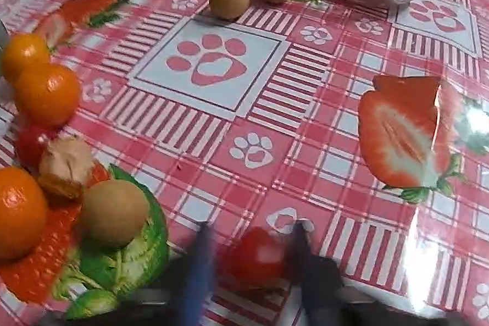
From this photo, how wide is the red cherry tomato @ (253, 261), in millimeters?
21 millimeters

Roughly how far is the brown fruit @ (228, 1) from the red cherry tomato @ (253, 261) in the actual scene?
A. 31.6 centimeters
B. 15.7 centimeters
B

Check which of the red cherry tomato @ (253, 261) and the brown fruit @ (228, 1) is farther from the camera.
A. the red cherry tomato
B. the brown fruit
B

